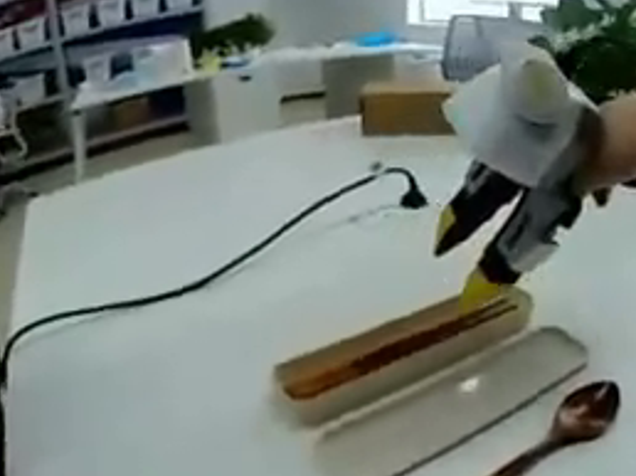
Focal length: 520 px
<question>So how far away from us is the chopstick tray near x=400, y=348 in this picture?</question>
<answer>382mm.</answer>
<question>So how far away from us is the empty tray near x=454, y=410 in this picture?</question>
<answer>335mm.</answer>
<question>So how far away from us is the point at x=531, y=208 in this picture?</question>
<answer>313mm.</answer>
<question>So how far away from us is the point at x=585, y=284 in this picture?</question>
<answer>460mm.</answer>
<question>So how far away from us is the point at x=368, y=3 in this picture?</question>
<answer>4374mm.</answer>
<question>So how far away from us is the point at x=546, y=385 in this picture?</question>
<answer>341mm.</answer>
